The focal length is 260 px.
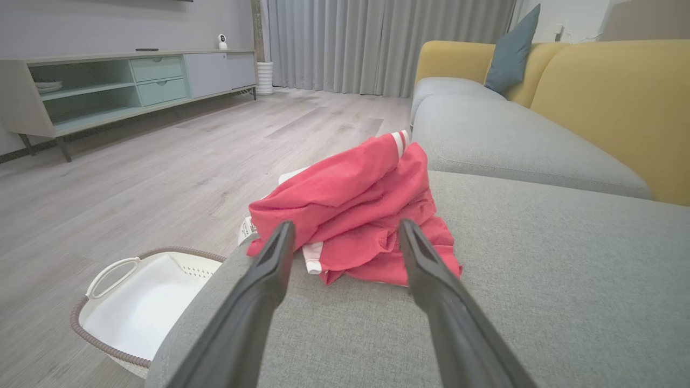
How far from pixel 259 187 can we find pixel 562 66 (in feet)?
5.006

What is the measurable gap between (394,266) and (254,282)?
7.75 inches

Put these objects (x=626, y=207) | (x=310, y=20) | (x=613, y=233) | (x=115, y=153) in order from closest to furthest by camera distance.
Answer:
(x=613, y=233), (x=626, y=207), (x=115, y=153), (x=310, y=20)

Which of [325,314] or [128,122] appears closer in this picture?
[325,314]

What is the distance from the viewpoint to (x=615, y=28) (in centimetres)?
127.7

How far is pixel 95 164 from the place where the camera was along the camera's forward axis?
1.354 m

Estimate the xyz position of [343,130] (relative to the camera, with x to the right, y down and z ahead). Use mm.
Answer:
(-14, -585, 2053)

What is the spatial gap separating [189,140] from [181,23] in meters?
1.357

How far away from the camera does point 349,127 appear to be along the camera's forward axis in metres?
2.147

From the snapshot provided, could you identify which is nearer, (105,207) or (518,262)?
(518,262)

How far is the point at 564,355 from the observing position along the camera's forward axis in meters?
0.200

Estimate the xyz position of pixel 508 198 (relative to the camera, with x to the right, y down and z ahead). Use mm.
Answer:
(251, -11, 402)

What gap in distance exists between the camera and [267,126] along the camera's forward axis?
2.083 metres

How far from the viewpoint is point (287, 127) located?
2057 millimetres

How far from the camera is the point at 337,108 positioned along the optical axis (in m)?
2.821

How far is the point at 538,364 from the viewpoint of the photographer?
0.196 m

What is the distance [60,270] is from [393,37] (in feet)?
12.415

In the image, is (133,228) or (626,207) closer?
(626,207)

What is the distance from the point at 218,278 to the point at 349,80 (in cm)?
387.2

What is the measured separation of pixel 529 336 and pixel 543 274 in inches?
3.19

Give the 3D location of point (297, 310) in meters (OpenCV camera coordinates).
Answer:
(-0.043, 0.095, 0.237)

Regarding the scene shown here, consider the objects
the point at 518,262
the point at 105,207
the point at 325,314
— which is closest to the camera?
the point at 325,314

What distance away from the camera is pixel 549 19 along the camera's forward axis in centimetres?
201.4
